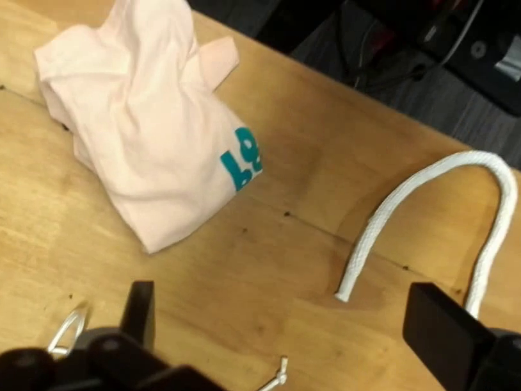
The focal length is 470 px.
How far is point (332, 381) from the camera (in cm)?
50.8
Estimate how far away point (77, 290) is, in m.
0.47
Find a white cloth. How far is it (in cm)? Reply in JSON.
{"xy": [130, 75], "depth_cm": 40.6}
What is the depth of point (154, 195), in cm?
42.4
